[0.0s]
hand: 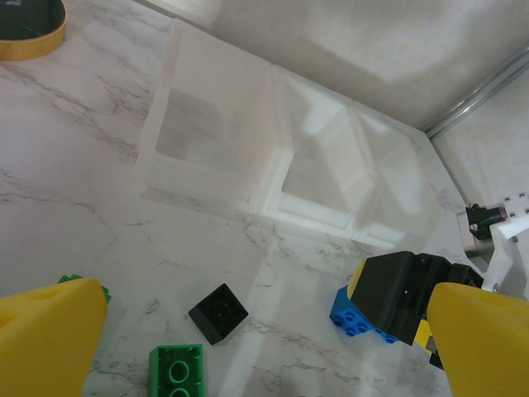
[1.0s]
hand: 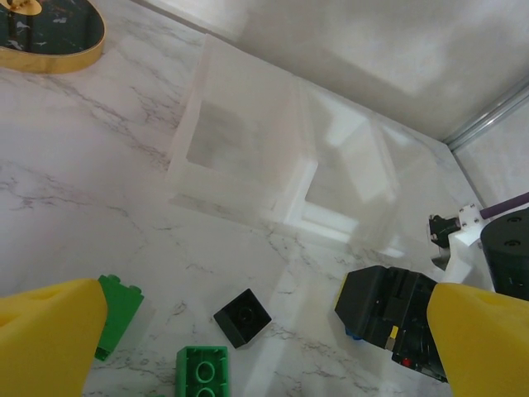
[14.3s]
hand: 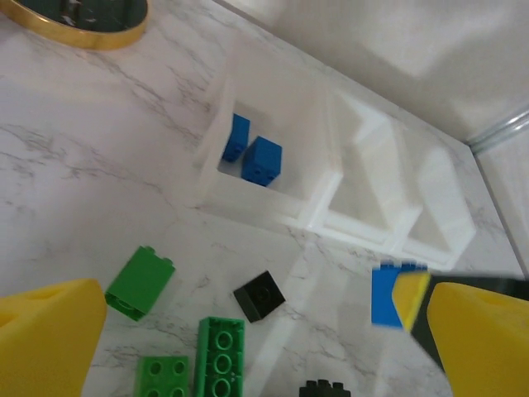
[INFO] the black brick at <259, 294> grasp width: 4 centimetres
